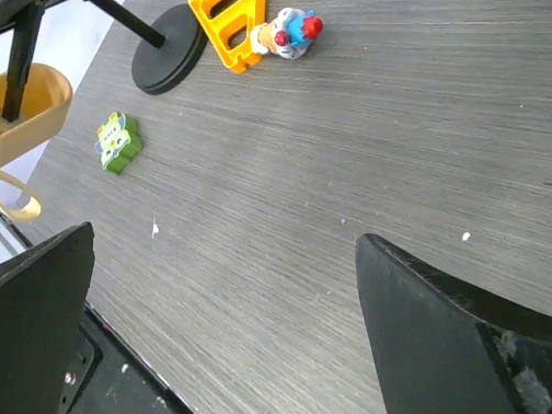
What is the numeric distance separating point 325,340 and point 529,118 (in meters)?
0.180

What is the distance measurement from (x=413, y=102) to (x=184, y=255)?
0.223 m

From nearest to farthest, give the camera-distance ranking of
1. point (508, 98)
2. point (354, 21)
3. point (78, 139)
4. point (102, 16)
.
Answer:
point (508, 98)
point (354, 21)
point (78, 139)
point (102, 16)

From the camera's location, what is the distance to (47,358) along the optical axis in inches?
4.45

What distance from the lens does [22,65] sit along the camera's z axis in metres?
0.163

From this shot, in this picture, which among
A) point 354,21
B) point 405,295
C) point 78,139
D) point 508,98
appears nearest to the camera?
point 405,295

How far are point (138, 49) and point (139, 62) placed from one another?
0.025m

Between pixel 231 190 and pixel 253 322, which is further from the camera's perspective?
pixel 231 190

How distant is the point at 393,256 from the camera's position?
0.123m

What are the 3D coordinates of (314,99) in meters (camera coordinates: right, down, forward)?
(0.031, -0.088, 0.388)

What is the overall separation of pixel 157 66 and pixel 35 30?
15.21 inches

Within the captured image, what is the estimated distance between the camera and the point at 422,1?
1.181ft

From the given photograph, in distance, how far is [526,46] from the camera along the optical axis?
0.303 metres

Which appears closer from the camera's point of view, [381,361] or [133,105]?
[381,361]

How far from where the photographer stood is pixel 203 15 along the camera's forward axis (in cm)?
49.0

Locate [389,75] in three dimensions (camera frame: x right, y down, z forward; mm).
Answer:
(82, -97, 354)

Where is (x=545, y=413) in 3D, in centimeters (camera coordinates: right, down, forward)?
(3.5, 2.7, 6.6)

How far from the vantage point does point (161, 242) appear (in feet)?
1.429

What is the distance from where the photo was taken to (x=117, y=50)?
0.629 metres

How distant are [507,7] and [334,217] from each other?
17.9 centimetres

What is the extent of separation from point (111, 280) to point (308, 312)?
228mm

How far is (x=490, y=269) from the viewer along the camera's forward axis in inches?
10.66

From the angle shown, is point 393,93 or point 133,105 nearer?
point 393,93
